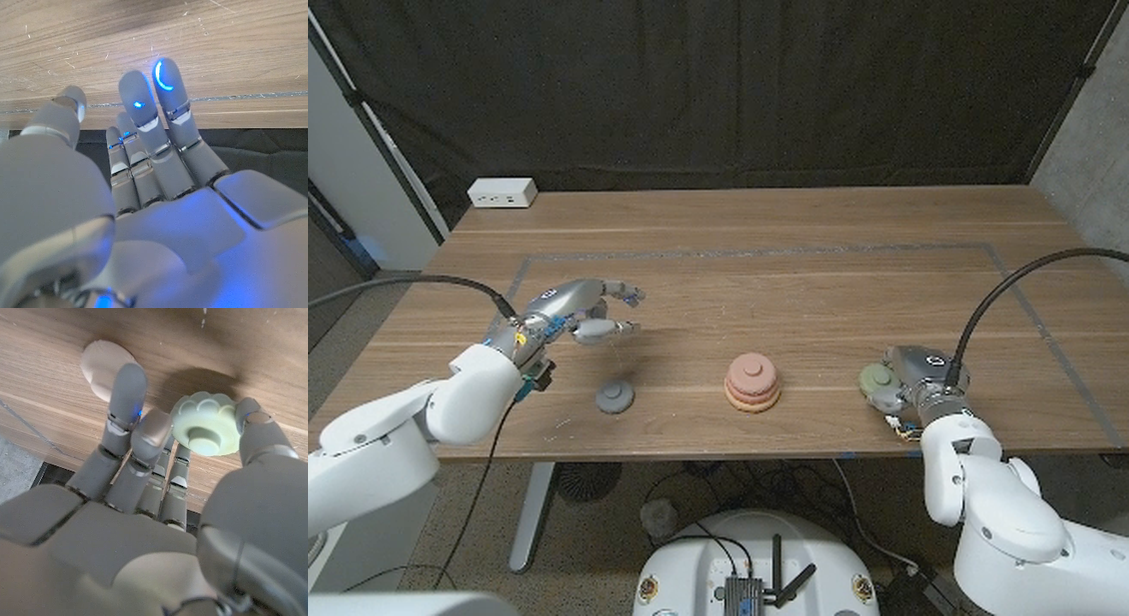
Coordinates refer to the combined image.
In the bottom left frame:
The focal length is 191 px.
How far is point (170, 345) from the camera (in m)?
0.13
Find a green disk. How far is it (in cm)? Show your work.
Location: (203, 425)
Edges: (206, 392), (206, 456)
Apparent span = 456 - 392 = 64 px
Physical span ≈ 4.2 cm
Depth = focal length * physical span / apparent span = 191 * 4.2 / 64 = 12.5 cm
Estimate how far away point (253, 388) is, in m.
0.14
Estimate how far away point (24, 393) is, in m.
0.27
